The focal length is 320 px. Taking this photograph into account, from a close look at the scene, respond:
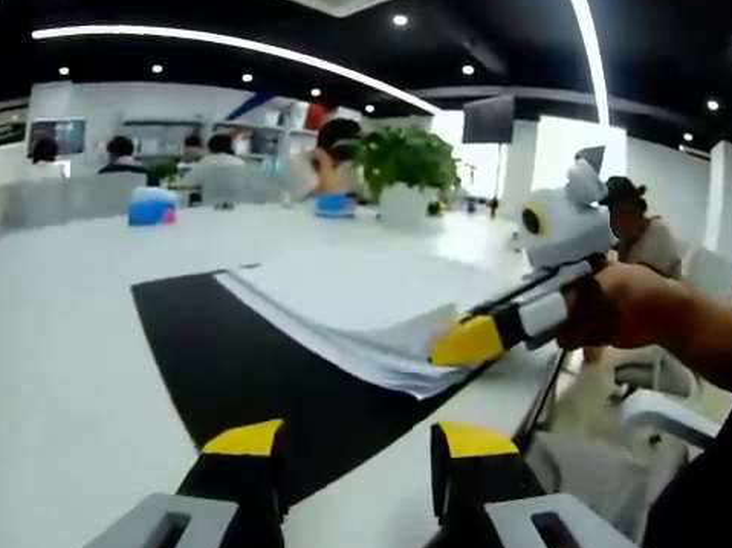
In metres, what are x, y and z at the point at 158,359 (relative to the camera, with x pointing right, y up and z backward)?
(-0.142, -0.057, -0.183)

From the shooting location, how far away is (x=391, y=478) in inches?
4.91

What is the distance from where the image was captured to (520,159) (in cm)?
479.5

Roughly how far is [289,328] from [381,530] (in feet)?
0.59

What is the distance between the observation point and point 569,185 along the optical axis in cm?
20.9

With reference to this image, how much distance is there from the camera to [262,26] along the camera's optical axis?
3047 mm

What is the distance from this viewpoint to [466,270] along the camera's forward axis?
477 mm

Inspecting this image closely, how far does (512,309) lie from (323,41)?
4.78 m

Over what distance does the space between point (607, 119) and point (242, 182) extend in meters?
5.34

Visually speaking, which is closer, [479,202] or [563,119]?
[479,202]

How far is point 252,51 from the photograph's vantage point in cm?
384.2

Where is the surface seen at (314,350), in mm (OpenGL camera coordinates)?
(-37, -55, -227)

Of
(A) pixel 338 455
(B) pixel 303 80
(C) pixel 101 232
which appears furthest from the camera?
(B) pixel 303 80

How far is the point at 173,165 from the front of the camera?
288.4 cm

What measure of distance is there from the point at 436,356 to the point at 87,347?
0.26 metres

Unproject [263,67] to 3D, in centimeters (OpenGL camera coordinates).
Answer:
(-170.2, 356.0, -452.9)

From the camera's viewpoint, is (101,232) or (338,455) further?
(101,232)

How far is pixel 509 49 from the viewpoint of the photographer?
10.336ft

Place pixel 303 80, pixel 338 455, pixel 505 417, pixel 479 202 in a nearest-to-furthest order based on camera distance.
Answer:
pixel 338 455
pixel 505 417
pixel 479 202
pixel 303 80

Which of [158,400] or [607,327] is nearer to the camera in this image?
[158,400]

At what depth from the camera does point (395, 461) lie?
0.14 meters

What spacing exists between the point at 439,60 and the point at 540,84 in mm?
1670

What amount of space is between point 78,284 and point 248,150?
4712mm
